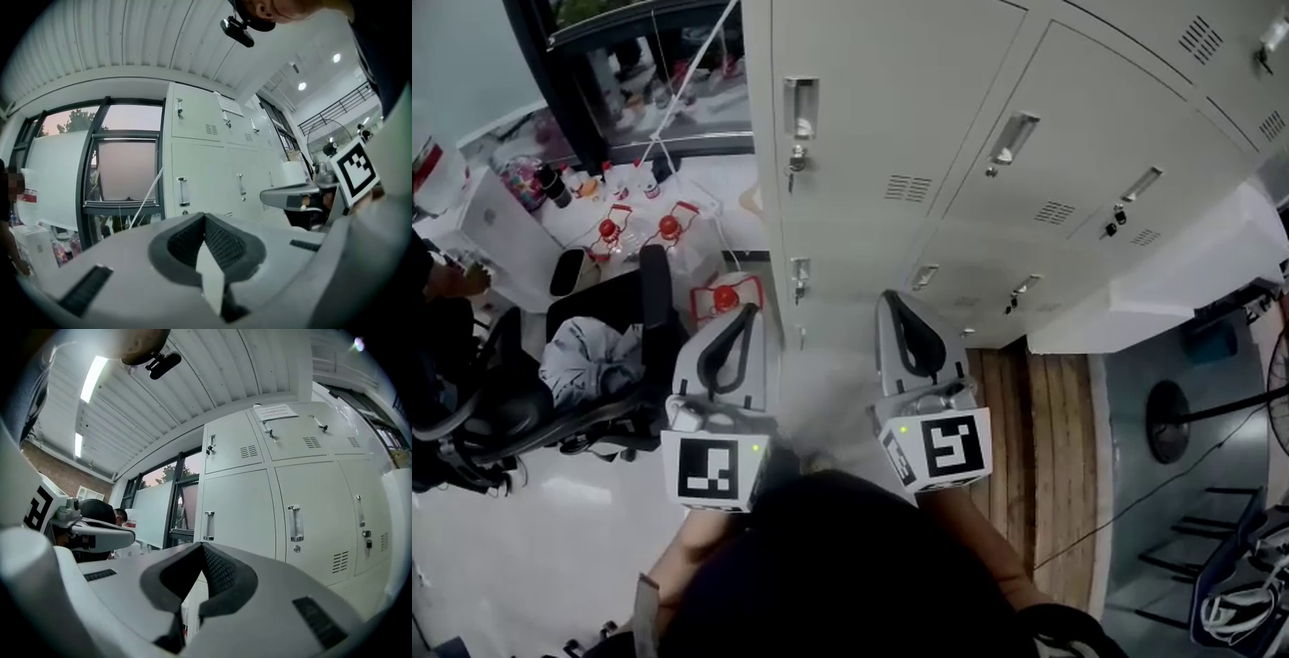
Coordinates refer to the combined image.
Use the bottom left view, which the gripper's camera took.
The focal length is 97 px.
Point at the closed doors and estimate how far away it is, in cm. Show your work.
Position in the image: (238, 515)
Opposite edges: (213, 521), (273, 513)
Size in pixels = √((273 − 213)² + (521 − 513)²) = 61 px
Actual size ≈ 20.3 cm
Depth = focal length × actual size / size in pixels = 97 × 20.3 / 61 = 32.3 cm
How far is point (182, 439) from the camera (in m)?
1.558
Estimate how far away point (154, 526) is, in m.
1.634
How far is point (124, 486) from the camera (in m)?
2.871
